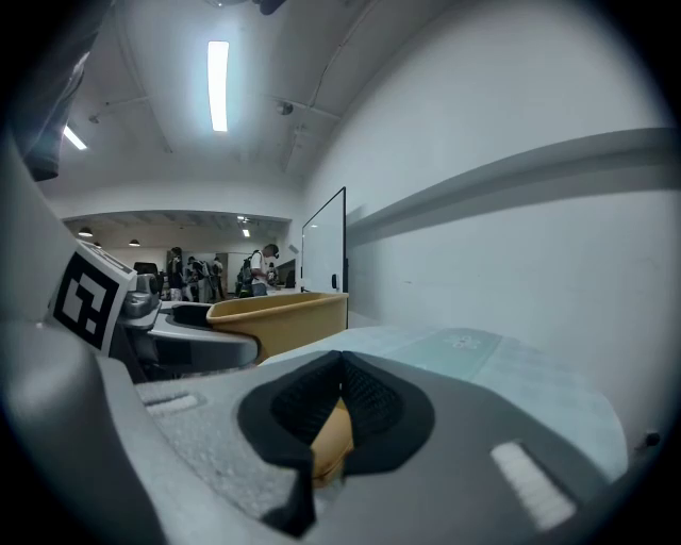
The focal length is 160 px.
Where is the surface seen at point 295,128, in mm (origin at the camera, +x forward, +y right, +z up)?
(1901, -708, 2163)

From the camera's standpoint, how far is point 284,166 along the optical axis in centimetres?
290.1

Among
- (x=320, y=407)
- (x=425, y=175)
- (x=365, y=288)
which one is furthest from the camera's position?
(x=365, y=288)

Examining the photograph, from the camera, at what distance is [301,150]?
2.415 m

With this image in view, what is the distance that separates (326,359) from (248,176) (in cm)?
378.0

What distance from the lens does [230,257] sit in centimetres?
447.3

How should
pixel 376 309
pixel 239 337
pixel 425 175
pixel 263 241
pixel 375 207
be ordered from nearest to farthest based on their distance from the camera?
pixel 239 337 → pixel 425 175 → pixel 375 207 → pixel 376 309 → pixel 263 241

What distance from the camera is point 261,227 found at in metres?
5.036

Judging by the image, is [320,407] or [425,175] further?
[425,175]

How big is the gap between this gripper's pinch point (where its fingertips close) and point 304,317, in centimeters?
6.3

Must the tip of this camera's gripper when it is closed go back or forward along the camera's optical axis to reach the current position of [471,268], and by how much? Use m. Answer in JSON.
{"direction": "forward", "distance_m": 0.569}

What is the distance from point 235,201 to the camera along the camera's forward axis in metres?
2.629

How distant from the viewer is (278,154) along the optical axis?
2662 millimetres

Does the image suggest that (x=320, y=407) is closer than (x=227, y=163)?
Yes

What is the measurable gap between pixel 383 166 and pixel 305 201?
7.220 feet

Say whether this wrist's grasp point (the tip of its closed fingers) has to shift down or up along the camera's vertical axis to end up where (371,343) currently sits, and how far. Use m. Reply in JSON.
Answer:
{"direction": "down", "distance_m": 0.250}

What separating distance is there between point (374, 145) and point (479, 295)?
4.341 feet

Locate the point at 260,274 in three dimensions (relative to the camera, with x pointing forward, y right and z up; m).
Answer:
(2.483, -1.352, -0.044)

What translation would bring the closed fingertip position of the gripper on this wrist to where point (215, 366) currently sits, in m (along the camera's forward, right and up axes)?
(-0.011, -0.092, -0.022)

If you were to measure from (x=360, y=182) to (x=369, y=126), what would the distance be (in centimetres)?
57.0

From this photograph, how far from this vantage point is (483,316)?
0.611 m

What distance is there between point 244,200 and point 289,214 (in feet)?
3.133

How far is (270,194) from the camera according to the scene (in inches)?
115.53

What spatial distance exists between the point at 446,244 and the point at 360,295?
0.939 metres

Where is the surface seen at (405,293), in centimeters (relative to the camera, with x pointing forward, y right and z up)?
(106.3, 44.1, -15.1)

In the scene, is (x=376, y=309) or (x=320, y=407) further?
(x=376, y=309)

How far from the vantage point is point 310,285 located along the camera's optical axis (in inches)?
74.80
